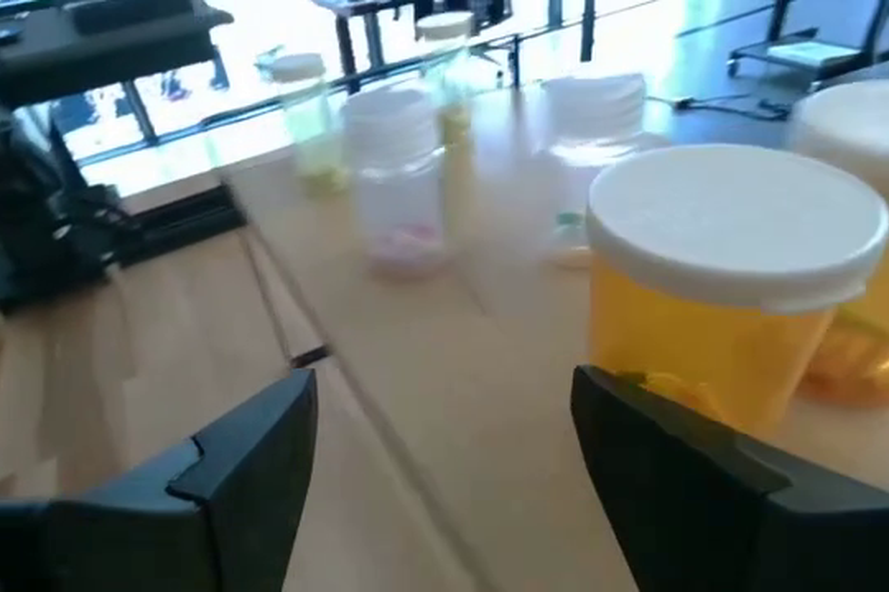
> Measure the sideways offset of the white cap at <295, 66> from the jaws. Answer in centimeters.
For the white cap at <295, 66>: 5.6 cm to the left.
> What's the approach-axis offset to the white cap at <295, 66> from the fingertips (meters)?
Roughly 0.149 m ahead of the tips.
